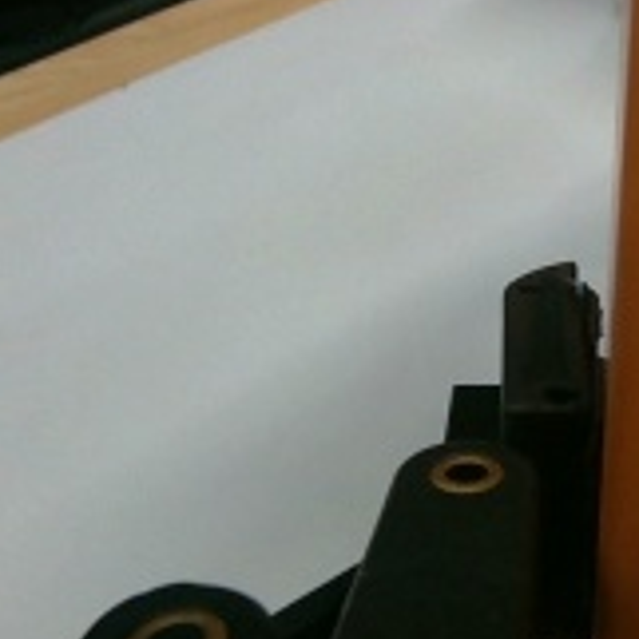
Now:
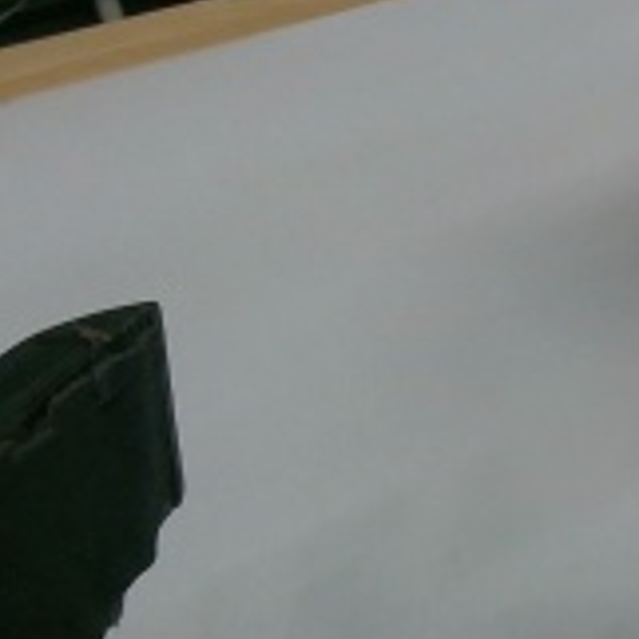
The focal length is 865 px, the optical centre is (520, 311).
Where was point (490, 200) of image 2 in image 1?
[109, 400]
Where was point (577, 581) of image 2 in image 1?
out of view
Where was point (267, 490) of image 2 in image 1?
out of view
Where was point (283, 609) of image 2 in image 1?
out of view
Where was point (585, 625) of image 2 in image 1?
out of view
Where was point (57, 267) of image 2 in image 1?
out of view
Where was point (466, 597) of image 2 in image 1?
out of view
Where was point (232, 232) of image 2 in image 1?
out of view
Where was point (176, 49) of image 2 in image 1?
out of view
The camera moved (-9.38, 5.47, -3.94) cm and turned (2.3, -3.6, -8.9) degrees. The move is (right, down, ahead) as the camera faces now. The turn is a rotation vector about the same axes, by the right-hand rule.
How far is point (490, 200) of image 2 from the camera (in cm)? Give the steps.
Match in image 1: (109, 400)
Lens distortion: small
With the camera's turn undone = (109, 400) rotated by (-2.3, 3.6, 8.9) degrees = (161, 373)
Shift in x = 161 − 490 = -329 px
Pixels from centre = 161 − 520 = -359 px
Depth = (focal length × move right − pixels from centre × move ahead) / shift = (865 × (-9.38) − (-359) × (-3.94)) / (-329) = (-8113.7 − 1414.46) / (-329) = -9528.16 / (-329) = 29.0 cm
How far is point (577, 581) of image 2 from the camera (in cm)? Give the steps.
Match in image 1: out of view, so can't triangulate
Estimated depth ≈ 18.8 cm
